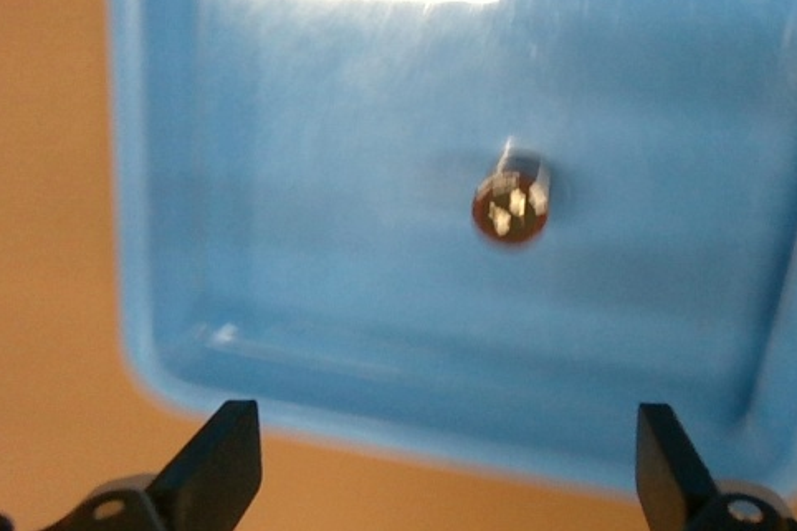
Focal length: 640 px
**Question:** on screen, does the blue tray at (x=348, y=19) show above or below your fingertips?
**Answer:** Above

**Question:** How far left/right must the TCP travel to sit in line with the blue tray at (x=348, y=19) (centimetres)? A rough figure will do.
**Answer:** 5 centimetres to the left

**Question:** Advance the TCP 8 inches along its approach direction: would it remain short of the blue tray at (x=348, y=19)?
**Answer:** No

